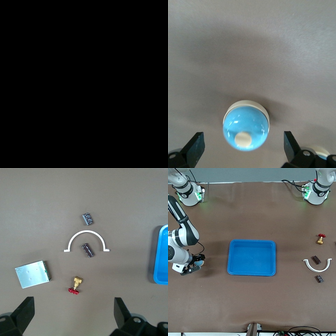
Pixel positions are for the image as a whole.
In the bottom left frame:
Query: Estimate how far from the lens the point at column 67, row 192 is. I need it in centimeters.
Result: ~58 cm
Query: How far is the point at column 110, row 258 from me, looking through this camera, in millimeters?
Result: ~620 mm
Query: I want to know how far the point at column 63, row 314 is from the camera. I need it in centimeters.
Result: ~66 cm
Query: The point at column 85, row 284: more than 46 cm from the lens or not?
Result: Yep
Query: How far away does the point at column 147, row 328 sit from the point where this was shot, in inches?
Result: ~4 in
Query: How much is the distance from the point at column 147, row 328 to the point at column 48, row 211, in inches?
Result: ~23 in
